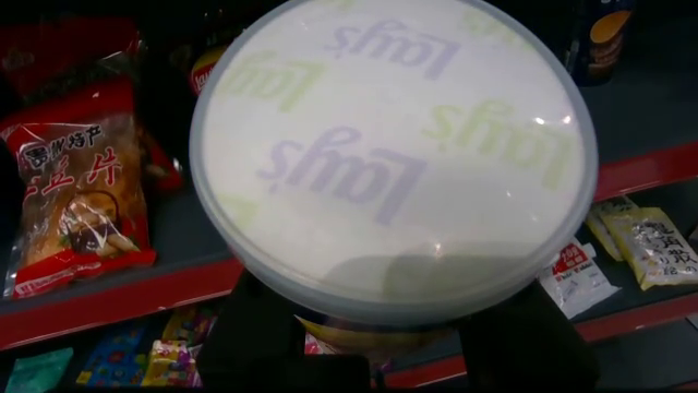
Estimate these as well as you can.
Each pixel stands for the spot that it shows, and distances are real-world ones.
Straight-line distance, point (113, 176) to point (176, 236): 4.3 in.
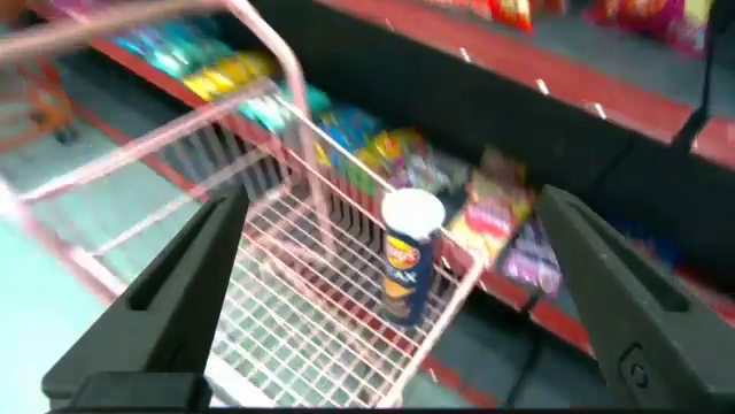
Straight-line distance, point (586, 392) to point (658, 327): 45.5 in.
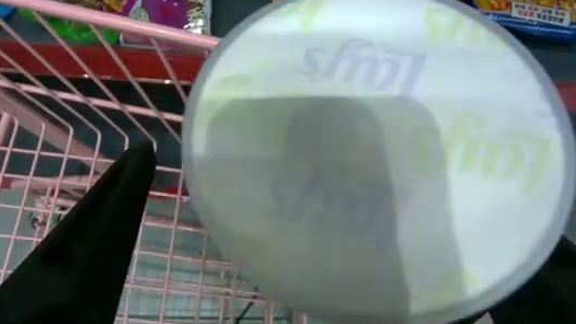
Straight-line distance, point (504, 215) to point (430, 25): 1.7 in.
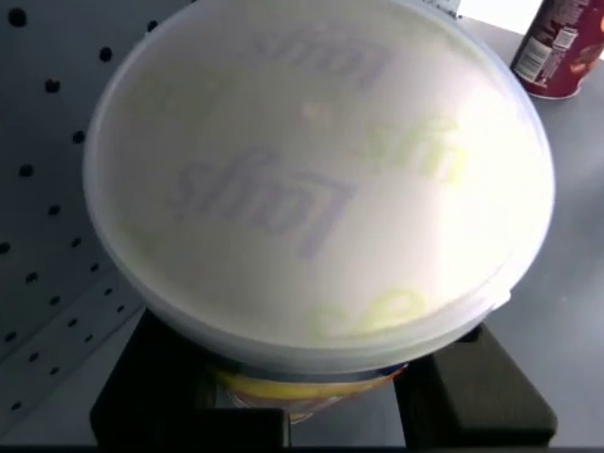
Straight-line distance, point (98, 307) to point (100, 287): 0.6 in.
